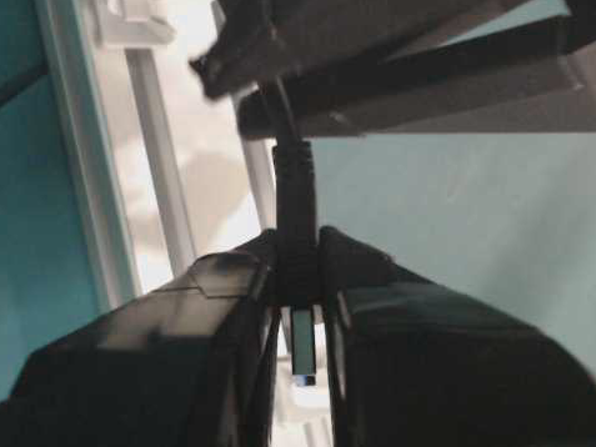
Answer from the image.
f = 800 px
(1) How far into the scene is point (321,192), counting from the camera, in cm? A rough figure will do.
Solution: 27 centimetres
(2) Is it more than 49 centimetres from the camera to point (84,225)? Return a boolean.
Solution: False
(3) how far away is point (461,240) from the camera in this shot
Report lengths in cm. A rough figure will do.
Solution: 31 centimetres
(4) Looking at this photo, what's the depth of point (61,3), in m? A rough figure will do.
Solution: 0.21 metres
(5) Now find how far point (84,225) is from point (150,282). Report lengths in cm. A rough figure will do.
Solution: 3 centimetres
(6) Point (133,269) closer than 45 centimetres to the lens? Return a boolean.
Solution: True
